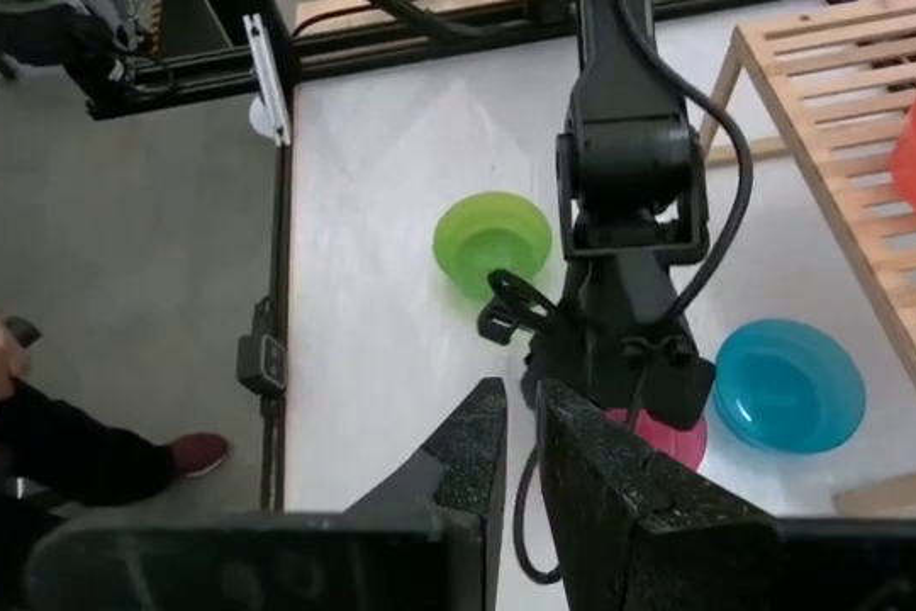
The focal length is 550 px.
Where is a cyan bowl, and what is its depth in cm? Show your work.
Position in the image: (787, 384)
Opposite edges: (789, 319), (789, 452)
Size in the image = 452 - 319 = 133 px
Actual size: about 11.6 cm
Depth = focal length * actual size / size in the image = 550 * 11.6 / 133 = 48.0 cm
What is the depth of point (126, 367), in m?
1.679
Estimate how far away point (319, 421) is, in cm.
55.2
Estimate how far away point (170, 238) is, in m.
1.906
